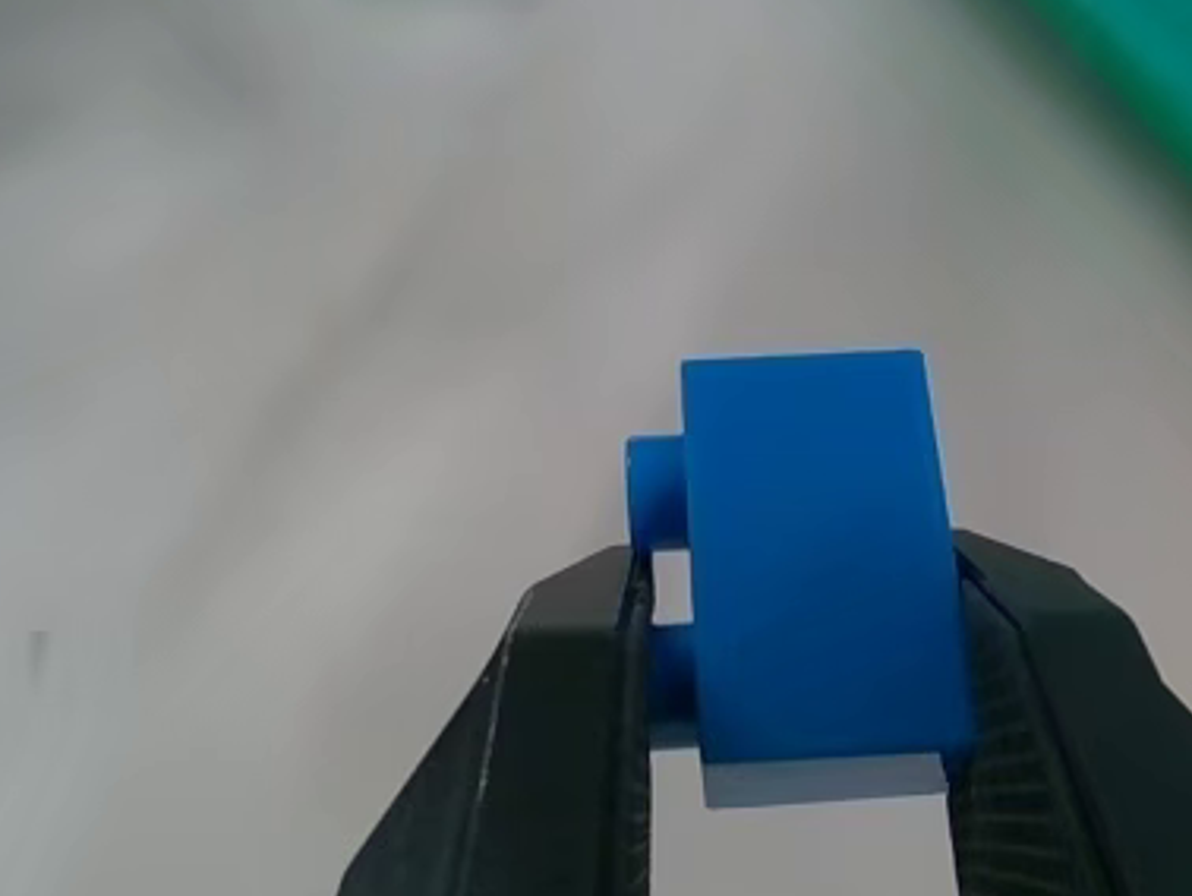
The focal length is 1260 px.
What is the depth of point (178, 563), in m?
0.164
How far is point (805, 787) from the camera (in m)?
0.087
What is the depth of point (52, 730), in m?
0.150
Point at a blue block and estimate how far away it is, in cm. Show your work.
Position in the image: (796, 481)
Endpoints: (692, 573), (949, 547)
Apparent size = sqrt((949 - 692)^2 + (573 - 547)^2) = 258 px
Actual size ≈ 1.8 cm
Distance = focal length * actual size / apparent size = 1260 * 1.8 / 258 = 8.8 cm
